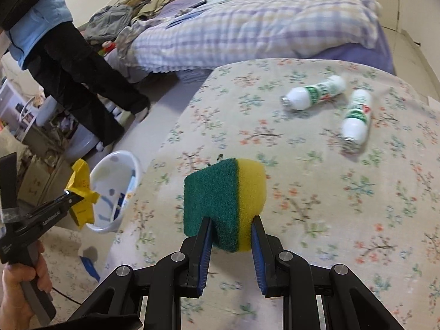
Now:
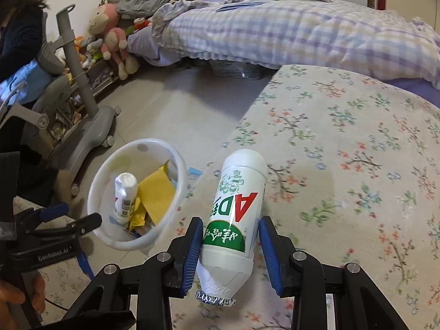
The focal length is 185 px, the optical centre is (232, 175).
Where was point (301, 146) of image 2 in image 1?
[209, 134]
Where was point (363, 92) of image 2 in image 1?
[278, 74]
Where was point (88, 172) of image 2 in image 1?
hidden
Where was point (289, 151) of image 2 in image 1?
[200, 140]
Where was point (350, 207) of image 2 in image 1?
hidden
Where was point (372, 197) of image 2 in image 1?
[267, 162]
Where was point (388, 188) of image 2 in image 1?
[286, 152]
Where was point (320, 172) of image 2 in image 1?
[220, 151]
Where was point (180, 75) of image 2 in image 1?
[152, 87]
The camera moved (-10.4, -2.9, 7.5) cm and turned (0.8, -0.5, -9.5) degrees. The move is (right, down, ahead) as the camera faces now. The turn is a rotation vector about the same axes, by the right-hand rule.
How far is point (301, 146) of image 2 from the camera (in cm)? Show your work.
Match in image 1: (209, 134)
Lens distortion: too large to triangulate
Depth by eye ≈ 20.9 cm
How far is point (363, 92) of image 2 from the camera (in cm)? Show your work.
Match in image 1: (278, 74)
Lens distortion: too large to triangulate
Depth by eye ≈ 23.4 cm
